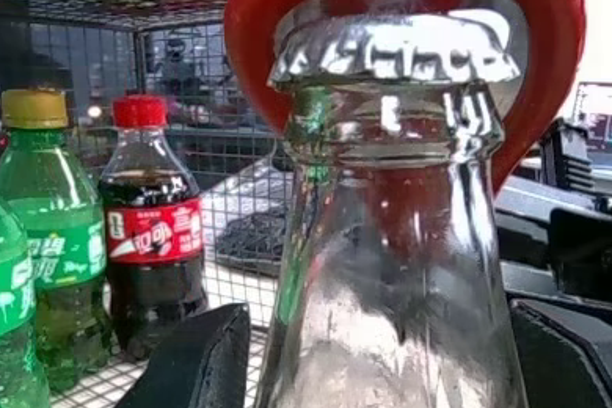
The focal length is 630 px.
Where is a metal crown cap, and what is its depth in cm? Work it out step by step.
Pixel: (430, 51)
Opposite edges: (279, 52), (500, 48)
Size in pixels = √((500 - 279)² + (52 - 48)²) = 221 px
Actual size ≈ 2.8 cm
Depth = focal length × actual size / size in pixels = 630 × 2.8 / 221 = 8.0 cm
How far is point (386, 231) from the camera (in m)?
0.085
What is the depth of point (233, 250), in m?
0.599
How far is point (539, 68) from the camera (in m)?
0.084
